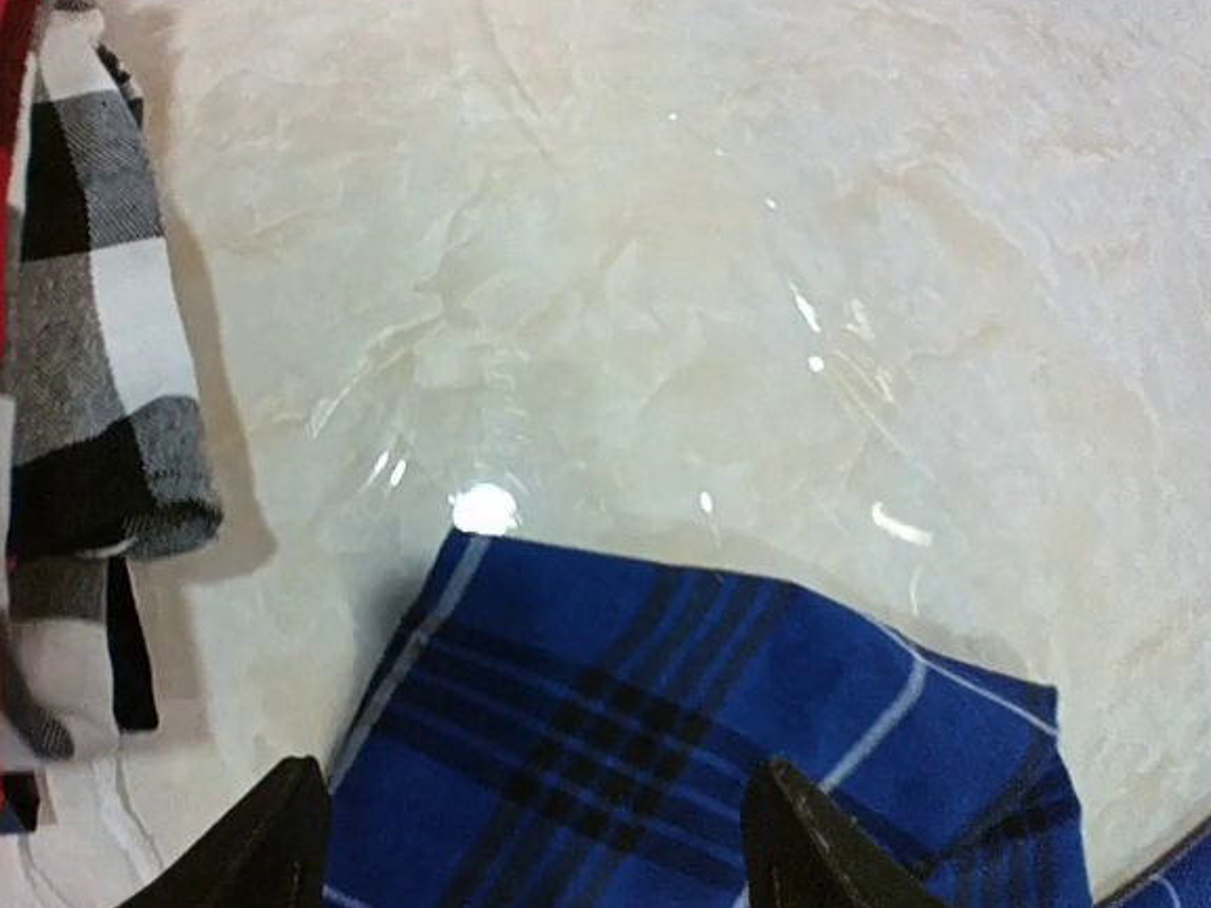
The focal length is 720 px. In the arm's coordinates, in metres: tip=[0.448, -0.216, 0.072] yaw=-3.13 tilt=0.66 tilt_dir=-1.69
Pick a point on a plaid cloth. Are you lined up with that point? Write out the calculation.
Plaid cloth: pixel (572, 713)
Going straight down, the gripper lands at: (508, 720)
Gap right in the picture ≈ 0.014 m
Gap up in the picture ≈ 0.002 m
Picture right, in the arm's axes = (cos(yaw), sin(yaw)) = (cos(-3.13), sin(-3.13)) = (-1.000, -0.012)
Picture up, in the arm's axes = (-sin(yaw), cos(yaw)) = (0.012, -1.000)
Move = gap right × picture right + gap up × picture up = 0.014 × (-1.000, -0.012) + 0.002 × (0.012, -1.000) = (-0.014, -0.002) m
Target = tip + move = (0.448, -0.216) + (-0.014, -0.002) = (0.434, -0.218) m
Length of the move = √((-0.014)² + (-0.002)²) = 0.014 m
Lined up (within 0.02 m)? 0.014 < 0.02, so yes
